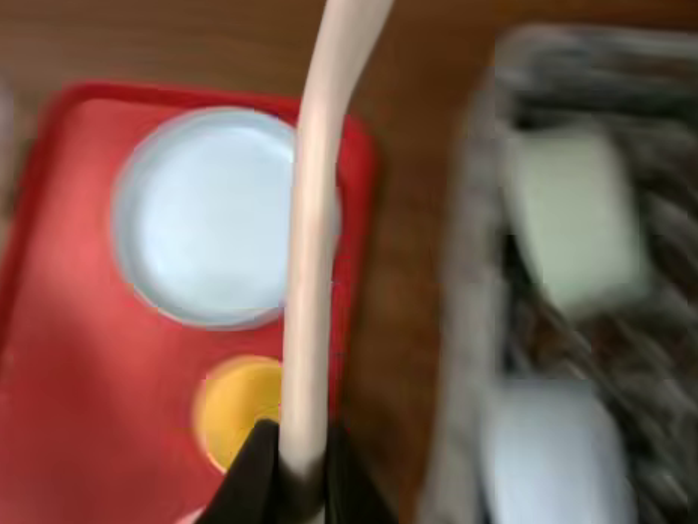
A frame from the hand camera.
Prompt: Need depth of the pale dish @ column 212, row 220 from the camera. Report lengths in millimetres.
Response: 407 mm

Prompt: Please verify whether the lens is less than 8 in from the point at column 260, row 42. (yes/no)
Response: no

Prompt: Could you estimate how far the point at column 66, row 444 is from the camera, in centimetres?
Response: 37.7 cm

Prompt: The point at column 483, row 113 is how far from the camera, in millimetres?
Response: 367 mm

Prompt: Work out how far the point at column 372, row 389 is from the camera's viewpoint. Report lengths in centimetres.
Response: 38.9 cm

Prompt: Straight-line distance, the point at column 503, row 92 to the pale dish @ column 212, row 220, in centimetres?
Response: 24.2 cm

